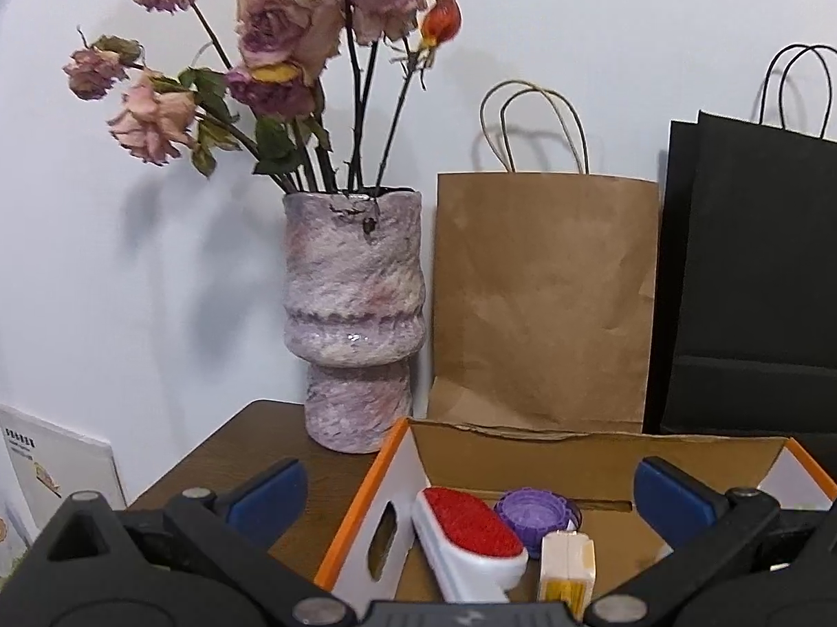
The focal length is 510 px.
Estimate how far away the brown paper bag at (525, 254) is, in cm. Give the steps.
True size ≈ 20.2 cm
Edges: (435, 249), (656, 262)
Size in pixels = √((656 − 435)² + (262 − 249)²) = 221 px
Distance from the camera = focal length × true size ÷ size in pixels = 510 × 20.2 ÷ 221 = 46.6 cm
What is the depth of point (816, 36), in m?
0.379
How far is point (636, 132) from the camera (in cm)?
44.8
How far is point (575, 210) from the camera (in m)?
0.424
